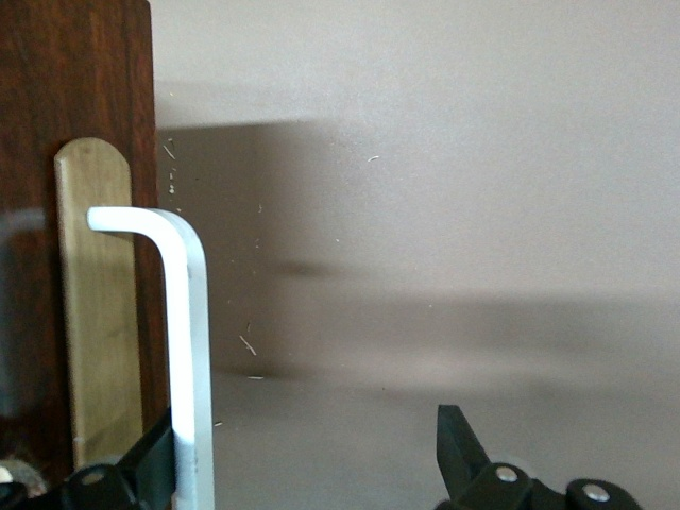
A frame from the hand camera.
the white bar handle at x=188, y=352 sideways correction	left 4 centimeters
